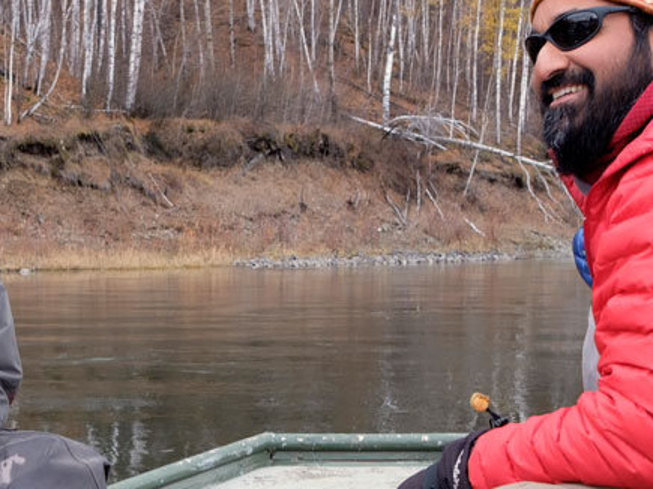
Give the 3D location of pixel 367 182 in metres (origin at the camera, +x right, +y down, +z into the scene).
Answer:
(0.98, -1.54, 31.75)

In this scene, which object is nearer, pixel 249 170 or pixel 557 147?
pixel 557 147

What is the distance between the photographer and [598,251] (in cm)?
208

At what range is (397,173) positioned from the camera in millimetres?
32416

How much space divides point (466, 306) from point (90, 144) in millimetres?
13538

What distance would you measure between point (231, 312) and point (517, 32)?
32.1 meters

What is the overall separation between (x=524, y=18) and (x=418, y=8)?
170 inches

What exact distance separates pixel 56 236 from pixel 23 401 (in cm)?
1694

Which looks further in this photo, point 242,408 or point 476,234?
point 476,234

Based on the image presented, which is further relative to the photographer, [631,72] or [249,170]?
[249,170]

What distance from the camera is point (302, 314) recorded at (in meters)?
14.7

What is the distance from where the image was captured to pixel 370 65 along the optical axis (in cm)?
4262

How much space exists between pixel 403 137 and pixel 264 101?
3719mm

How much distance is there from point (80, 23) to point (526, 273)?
52.2 ft

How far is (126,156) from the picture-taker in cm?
2772

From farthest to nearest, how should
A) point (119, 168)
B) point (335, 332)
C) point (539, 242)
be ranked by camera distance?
point (539, 242), point (119, 168), point (335, 332)

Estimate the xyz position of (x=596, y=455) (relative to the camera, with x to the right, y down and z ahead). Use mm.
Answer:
(398, 314, 1932)

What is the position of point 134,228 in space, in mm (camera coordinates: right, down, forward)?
(-3951, -326, 25905)

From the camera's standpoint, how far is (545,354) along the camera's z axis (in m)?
10.9

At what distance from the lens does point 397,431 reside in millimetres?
7214

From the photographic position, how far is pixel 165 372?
30.8 feet

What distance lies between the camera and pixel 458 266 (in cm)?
2759

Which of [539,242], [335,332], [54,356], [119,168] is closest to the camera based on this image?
[54,356]
